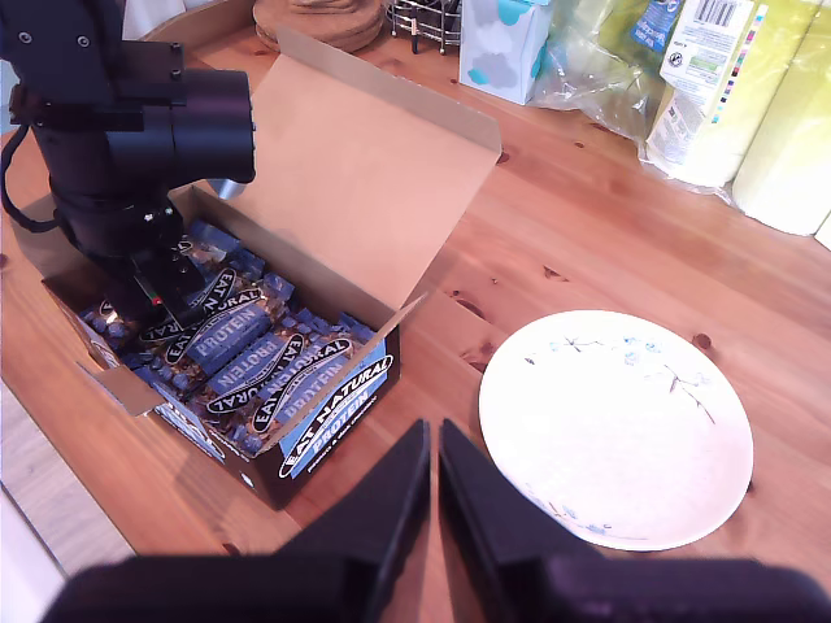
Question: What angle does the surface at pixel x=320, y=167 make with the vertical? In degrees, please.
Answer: 62

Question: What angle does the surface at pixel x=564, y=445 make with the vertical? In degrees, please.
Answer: 89

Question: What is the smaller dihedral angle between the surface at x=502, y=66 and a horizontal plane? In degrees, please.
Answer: 87

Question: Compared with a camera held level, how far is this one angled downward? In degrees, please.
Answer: 51

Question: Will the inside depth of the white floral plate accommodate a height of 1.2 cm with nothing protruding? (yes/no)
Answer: Yes.

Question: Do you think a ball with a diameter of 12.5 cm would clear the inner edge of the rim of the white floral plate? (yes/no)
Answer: Yes.

